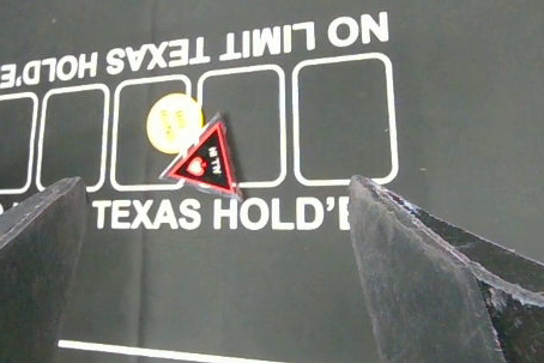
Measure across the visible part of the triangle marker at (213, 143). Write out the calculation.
Physical size ≈ 5.7 cm
Edge pixels: (200, 189), (221, 118)
Size in pixels = √((221 − 200)² + (189 − 118)²) = 74 px
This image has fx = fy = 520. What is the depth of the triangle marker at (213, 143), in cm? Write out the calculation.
Depth = focal length × physical size / size in pixels = 520 × 5.7 / 74 = 40.1 cm
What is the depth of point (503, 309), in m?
0.069
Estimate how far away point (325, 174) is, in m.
0.374
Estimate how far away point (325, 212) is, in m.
0.368
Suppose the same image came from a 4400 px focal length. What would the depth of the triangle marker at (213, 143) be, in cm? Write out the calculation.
Depth = focal length × physical size / size in pixels = 4400 × 5.7 / 74 = 338.9 cm
